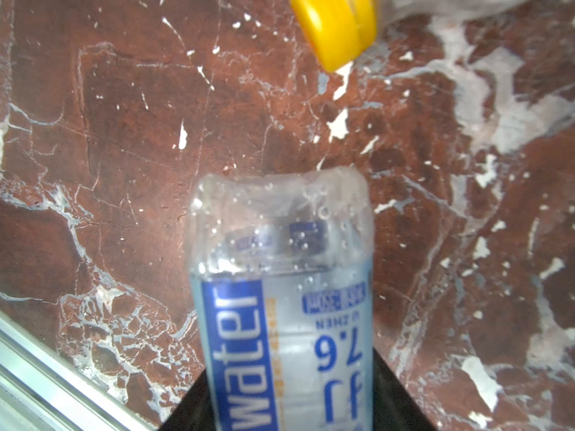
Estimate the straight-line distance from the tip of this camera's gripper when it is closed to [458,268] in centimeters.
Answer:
8.4

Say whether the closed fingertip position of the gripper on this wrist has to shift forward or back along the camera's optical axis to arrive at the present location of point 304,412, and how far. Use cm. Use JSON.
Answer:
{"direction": "back", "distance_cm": 3.0}

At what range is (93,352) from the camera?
6.88 inches

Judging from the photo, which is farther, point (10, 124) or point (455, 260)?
point (10, 124)

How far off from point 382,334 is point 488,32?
13.2 centimetres

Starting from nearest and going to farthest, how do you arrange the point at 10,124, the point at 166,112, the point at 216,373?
the point at 216,373 < the point at 166,112 < the point at 10,124

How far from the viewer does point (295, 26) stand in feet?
0.369

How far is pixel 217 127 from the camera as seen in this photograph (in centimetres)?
12.9

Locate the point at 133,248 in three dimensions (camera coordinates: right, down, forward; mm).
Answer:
(-95, 19, 153)

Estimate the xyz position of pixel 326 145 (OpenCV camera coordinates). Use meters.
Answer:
(0.019, -0.031, 0.116)

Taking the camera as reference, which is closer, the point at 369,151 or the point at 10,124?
the point at 369,151

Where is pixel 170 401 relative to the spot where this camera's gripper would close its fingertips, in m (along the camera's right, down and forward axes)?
(-0.080, 0.065, 0.070)

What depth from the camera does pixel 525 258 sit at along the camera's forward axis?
10.2 centimetres

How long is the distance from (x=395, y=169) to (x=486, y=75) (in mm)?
48

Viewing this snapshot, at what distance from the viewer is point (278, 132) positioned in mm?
121

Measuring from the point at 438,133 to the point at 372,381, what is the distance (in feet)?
0.313

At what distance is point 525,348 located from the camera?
0.107 m

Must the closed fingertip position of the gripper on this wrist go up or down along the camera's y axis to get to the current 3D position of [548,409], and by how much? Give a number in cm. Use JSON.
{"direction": "down", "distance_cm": 3.3}

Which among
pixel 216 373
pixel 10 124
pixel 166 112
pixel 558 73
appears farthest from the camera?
pixel 10 124

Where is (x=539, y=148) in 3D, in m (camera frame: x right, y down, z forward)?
(0.103, -0.025, 0.096)

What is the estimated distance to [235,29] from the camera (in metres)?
0.119

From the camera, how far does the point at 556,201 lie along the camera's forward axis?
97mm

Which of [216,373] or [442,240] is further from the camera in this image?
[442,240]

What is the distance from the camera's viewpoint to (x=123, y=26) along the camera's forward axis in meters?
0.134

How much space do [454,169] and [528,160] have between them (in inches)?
1.08

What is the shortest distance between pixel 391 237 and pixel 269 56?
100 mm

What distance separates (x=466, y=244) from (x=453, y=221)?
0.012 meters
